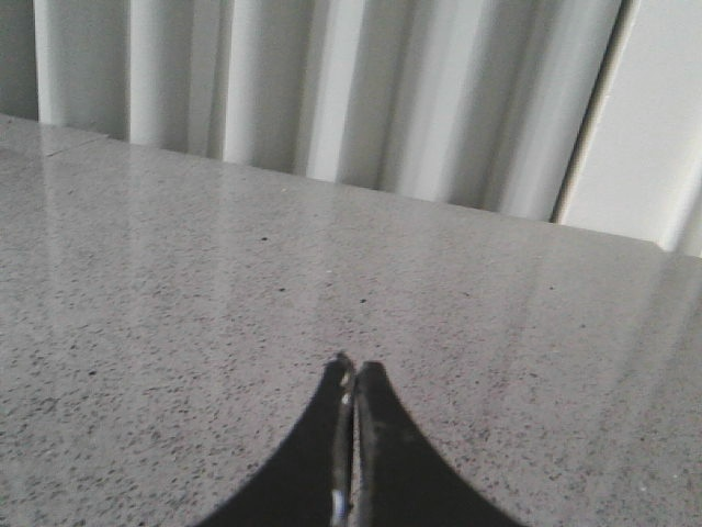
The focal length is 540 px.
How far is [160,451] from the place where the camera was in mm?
238

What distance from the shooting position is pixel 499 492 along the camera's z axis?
0.810 feet

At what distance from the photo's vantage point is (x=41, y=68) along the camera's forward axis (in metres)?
0.666

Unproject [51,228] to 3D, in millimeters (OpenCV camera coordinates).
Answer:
(-236, -18, 420)

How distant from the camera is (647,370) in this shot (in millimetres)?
369

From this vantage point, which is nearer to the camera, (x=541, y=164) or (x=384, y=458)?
(x=384, y=458)

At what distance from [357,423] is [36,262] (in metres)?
0.352

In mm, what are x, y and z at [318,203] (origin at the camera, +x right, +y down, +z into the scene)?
(-40, -52, 583)

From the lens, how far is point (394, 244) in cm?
50.6

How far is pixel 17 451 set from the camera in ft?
0.742

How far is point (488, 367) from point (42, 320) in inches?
10.55

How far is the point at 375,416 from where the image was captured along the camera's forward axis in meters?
0.088

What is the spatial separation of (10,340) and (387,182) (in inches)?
18.87

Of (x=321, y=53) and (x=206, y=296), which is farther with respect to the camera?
(x=321, y=53)

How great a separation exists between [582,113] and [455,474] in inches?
24.24

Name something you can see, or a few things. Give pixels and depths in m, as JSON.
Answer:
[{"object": "white vertical panel", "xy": [648, 120], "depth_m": 0.588}]

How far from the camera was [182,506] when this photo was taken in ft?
0.704
